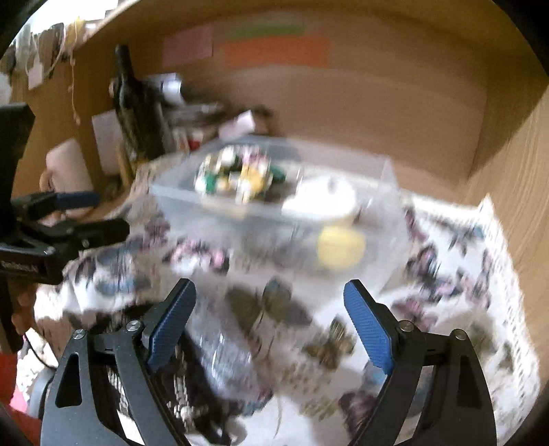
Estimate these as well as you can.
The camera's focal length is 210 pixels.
- At which pixel can you see the yellow ball, and how far away, in mm?
- (340, 245), 160 mm
- Point to the dark bottle.
- (134, 103)
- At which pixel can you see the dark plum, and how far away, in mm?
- Not in the image.
- Find the butterfly cloth and give the pixel.
- (446, 274)
